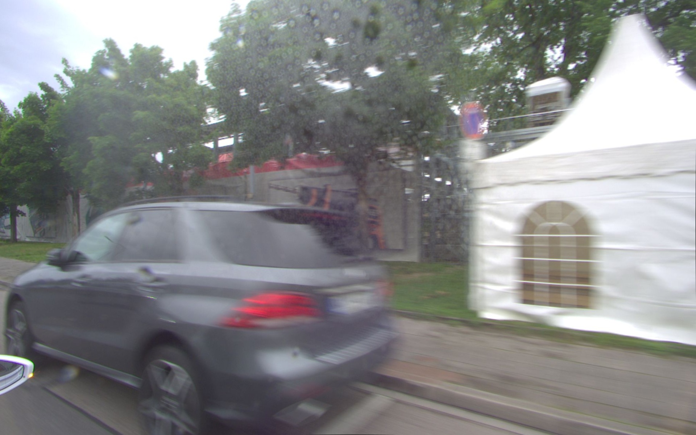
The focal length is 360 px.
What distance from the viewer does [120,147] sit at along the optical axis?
12024 mm

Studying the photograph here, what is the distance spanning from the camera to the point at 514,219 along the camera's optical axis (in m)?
5.21

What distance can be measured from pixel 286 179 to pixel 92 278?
37.5 feet

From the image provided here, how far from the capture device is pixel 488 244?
543 cm

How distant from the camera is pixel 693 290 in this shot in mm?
4129

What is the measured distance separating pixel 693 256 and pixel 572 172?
1570 millimetres

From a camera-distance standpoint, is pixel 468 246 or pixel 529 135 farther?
pixel 468 246

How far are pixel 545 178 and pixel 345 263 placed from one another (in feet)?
12.2

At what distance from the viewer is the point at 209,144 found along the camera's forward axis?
1642 cm

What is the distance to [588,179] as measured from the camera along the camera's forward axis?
15.5 feet

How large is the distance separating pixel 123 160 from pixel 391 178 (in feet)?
31.4

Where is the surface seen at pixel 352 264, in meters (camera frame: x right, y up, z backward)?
(0.03, -0.30, -2.71)

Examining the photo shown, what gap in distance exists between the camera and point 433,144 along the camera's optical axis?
29.2ft

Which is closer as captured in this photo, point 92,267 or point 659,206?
point 92,267

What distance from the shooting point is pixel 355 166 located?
8437mm

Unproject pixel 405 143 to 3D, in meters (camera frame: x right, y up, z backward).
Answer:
(1.47, 2.01, -9.17)

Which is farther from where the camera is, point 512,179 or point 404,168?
point 404,168

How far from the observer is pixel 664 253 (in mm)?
4278

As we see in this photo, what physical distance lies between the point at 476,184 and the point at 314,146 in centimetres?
688

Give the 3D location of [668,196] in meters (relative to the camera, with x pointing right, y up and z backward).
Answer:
(3.83, 0.32, -4.26)

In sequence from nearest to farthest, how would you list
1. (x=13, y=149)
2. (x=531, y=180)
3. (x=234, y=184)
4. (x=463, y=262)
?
(x=531, y=180)
(x=463, y=262)
(x=234, y=184)
(x=13, y=149)

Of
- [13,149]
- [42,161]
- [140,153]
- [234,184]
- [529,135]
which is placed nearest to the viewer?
[529,135]

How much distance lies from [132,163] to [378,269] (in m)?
13.2
